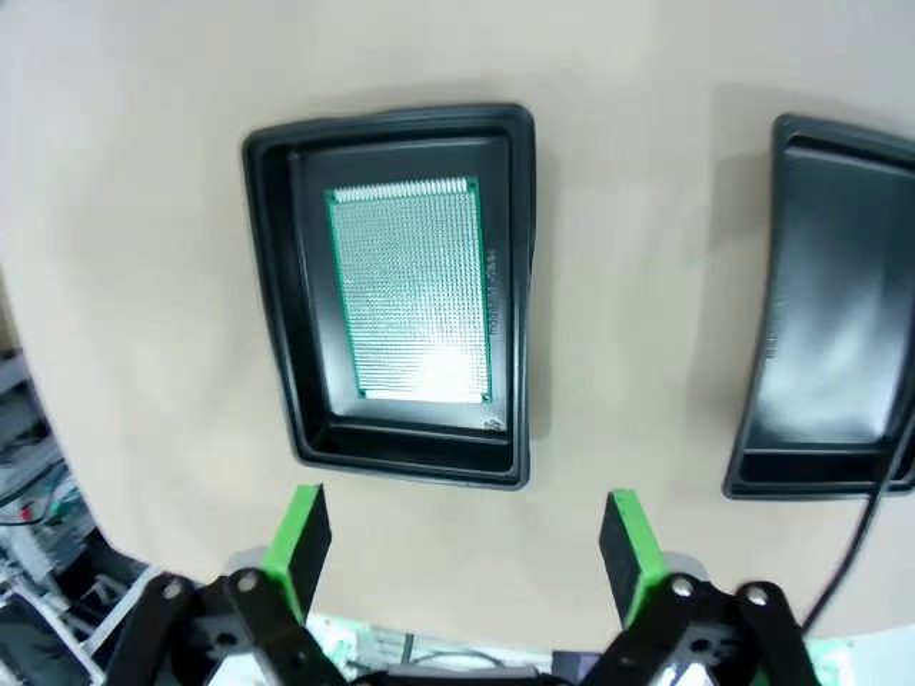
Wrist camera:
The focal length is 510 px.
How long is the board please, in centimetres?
Roughly 12.1 cm at its longest.

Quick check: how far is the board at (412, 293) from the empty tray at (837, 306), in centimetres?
Best guess: 22.5 cm.

